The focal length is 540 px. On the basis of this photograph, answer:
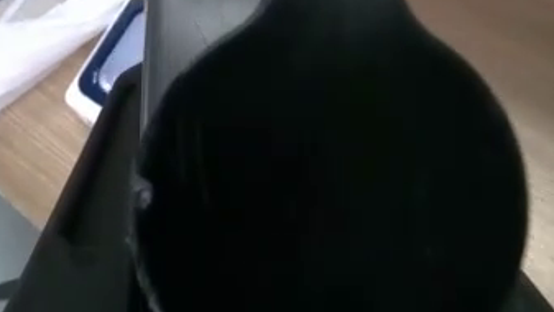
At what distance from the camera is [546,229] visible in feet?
1.25

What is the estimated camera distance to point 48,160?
417mm

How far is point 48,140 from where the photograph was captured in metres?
0.42

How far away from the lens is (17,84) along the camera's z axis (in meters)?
0.42

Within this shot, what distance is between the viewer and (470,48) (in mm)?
416

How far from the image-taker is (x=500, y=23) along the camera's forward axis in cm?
42.0
